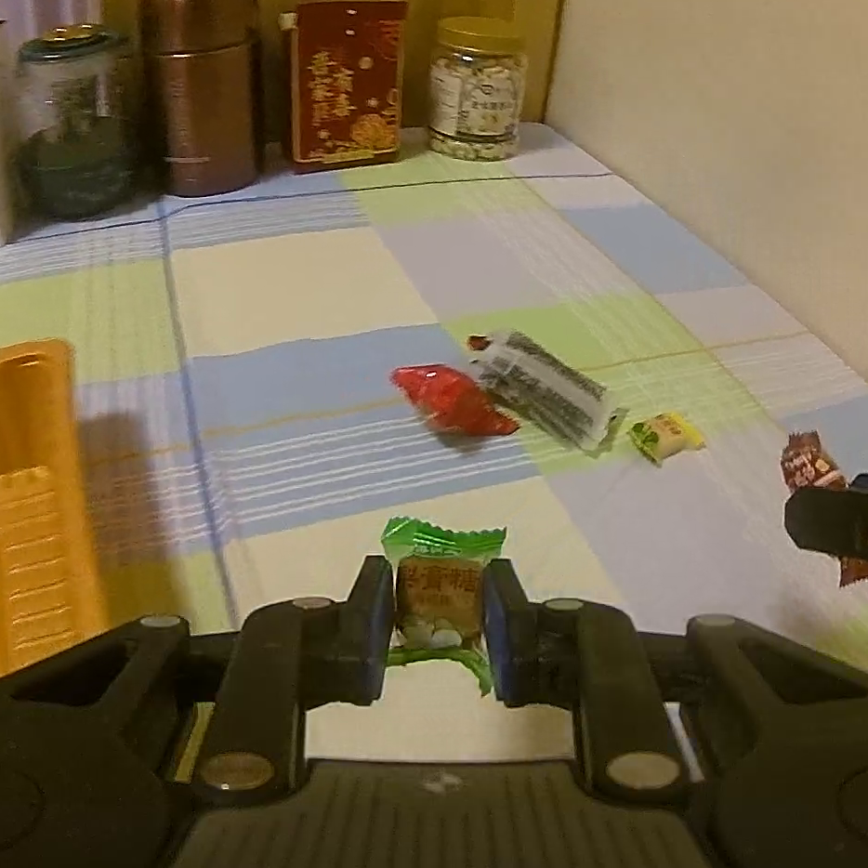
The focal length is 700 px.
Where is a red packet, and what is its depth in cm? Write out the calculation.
Position in the image: (451, 396)
Edge pixels: (429, 427), (473, 381)
Size in pixels = sqrt((473 - 429)**2 + (427 - 381)**2) = 64 px
Physical size ~ 3.3 cm
Depth = focal length * physical size / size in pixels = 700 * 3.3 / 64 = 36.1 cm
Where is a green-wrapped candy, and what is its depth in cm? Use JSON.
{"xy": [440, 582], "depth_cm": 14.4}
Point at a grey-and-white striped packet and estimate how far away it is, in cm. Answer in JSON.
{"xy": [543, 382], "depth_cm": 38.4}
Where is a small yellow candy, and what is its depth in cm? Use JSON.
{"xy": [666, 437], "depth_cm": 38.4}
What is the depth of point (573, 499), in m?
0.36
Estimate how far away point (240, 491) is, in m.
0.35
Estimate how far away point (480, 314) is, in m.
0.48
